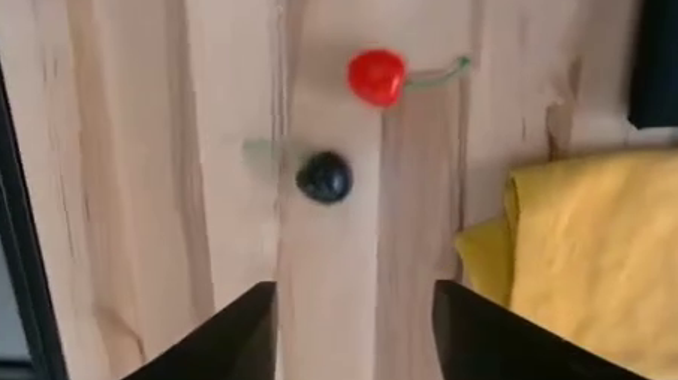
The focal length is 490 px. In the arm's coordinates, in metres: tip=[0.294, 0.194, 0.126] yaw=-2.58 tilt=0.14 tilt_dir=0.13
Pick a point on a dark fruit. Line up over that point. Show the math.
Dark fruit: pixel (325, 180)
Going straight down, the gripper lands at: (373, 174)
Gap right in the picture ≈ -0.021 m
Gap up in the picture ≈ 0.001 m
Picture right, in the arm's axes = (cos(yaw), sin(yaw)) = (cos(-2.58), sin(-2.58)) = (-0.846, -0.533)
Picture up, in the arm's axes = (-sin(yaw), cos(yaw)) = (0.533, -0.846)
Move = gap right × picture right + gap up × picture up = -0.021 × (-0.846, -0.533) + 0.001 × (0.533, -0.846) = (0.018, 0.010) m
Target = tip + move = (0.294, 0.194) + (0.018, 0.010) = (0.312, 0.204) m
Distance to move = √(0.018² + 0.010²) = 0.021 m
Lined up already (within 0.02 m)? 0.021 ≥ 0.02, so no
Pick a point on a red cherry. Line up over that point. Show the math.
Red cherry: pixel (374, 75)
Going straight down, the gripper lands at: (373, 174)
Gap right in the picture ≈ 0.000 m
Gap up in the picture ≈ 0.046 m
Picture right, in the arm's axes = (cos(yaw), sin(yaw)) = (cos(-2.58), sin(-2.58)) = (-0.846, -0.533)
Picture up, in the arm's axes = (-sin(yaw), cos(yaw)) = (0.533, -0.846)
Move = gap right × picture right + gap up × picture up = 0.000 × (-0.846, -0.533) + 0.046 × (0.533, -0.846) = (0.025, -0.039) m
Target = tip + move = (0.294, 0.194) + (0.025, -0.039) = (0.319, 0.155) m
Distance to move = √(0.025² + (-0.039)²) = 0.046 m
Lined up already (within 0.02 m)? 0.046 ≥ 0.02, so no
